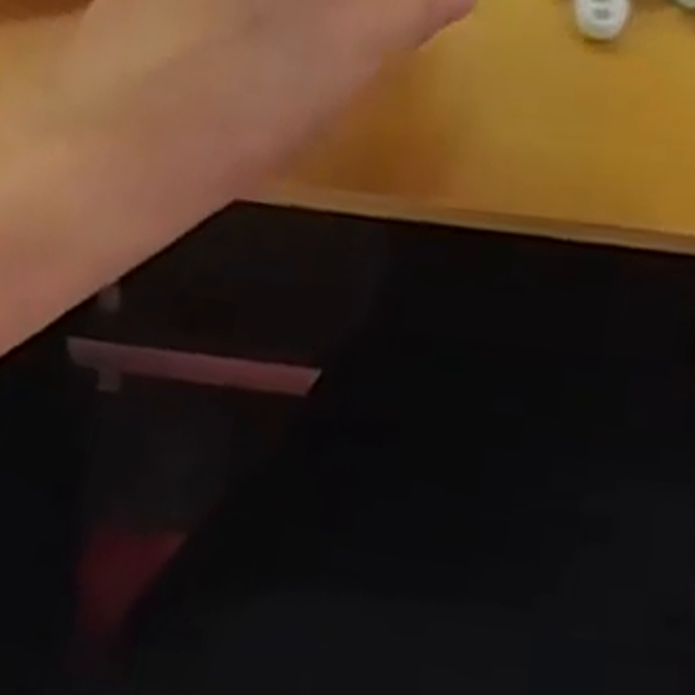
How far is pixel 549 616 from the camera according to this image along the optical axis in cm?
43.6

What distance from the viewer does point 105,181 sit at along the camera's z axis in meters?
0.28

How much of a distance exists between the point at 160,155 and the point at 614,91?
6.24 inches

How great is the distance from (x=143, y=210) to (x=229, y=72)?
0.118 feet

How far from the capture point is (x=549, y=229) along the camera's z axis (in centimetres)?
35.8

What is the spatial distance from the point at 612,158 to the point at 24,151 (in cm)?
17.4

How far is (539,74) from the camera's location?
0.38 meters

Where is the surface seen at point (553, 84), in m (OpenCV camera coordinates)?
(0.061, -0.078, 0.382)

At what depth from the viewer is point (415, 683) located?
435 millimetres

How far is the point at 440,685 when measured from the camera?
0.43 metres

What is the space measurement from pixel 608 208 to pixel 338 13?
101 mm

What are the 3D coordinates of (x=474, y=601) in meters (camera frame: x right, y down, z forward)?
(0.042, 0.084, 0.443)

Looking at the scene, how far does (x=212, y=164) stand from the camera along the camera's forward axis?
288mm

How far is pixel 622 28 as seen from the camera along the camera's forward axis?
0.39 metres

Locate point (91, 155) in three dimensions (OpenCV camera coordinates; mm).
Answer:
(-54, -41, 274)

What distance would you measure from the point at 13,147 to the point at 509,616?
0.806 feet

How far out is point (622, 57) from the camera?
384mm
